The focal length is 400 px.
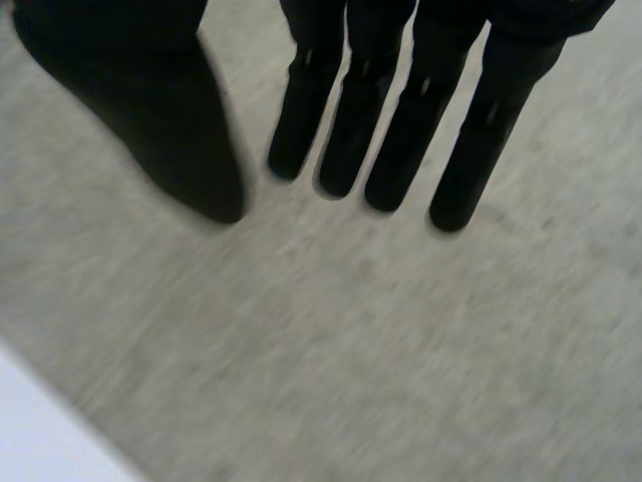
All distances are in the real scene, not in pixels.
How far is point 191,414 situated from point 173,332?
0.364ft

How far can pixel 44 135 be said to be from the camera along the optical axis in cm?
62.7

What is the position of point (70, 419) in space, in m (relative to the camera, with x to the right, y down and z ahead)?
(-0.331, 0.243, 0.524)

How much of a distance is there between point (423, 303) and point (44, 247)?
56.1 centimetres

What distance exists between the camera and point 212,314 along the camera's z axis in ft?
1.802

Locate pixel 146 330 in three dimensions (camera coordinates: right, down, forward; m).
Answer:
(-0.240, 0.131, 0.553)

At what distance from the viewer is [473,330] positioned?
0.517 m

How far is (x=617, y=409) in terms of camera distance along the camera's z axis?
19.11 inches

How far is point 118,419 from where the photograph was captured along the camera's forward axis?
1.750 ft

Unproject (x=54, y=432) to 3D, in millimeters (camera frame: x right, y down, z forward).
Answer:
(-326, 241, 485)

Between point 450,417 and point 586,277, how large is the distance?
0.255m

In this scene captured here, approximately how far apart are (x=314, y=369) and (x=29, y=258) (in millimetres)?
456

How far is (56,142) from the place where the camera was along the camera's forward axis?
623mm

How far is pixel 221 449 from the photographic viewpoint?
514 mm

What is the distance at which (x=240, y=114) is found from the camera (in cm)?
60.7

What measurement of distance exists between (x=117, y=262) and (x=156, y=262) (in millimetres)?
60

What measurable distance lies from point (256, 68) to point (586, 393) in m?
0.645

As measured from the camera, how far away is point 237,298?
1.805 feet
